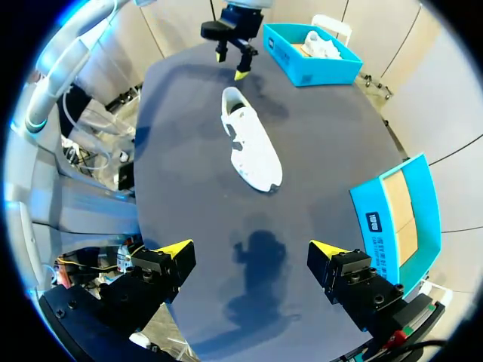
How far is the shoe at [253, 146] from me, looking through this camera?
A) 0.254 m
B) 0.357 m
B)
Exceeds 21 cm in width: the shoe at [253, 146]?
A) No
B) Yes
A)
